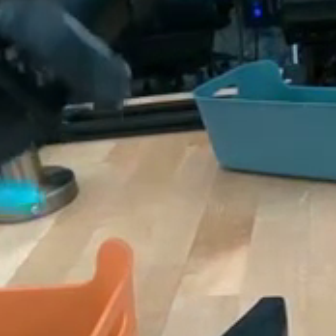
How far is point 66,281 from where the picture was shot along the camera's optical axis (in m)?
0.496

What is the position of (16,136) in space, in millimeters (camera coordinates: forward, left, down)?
(313, 70, -14)

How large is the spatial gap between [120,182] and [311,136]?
8.46 inches

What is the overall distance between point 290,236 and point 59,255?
19.4 centimetres

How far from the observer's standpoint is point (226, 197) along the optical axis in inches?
23.06

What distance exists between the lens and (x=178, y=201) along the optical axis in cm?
59.6

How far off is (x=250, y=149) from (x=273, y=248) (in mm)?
152

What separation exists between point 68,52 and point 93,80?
0.015m

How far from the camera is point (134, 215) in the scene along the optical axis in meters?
0.586

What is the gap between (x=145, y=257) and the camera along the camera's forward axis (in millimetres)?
505

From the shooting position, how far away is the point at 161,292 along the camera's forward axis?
453 mm

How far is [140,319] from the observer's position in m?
0.423

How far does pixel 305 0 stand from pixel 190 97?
238 millimetres

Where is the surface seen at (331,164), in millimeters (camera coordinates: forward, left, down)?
(561, -150, -3)

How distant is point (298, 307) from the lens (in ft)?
1.314

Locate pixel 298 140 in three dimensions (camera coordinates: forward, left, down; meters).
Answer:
(0.570, -0.121, -0.026)

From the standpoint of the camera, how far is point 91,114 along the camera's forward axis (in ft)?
2.865
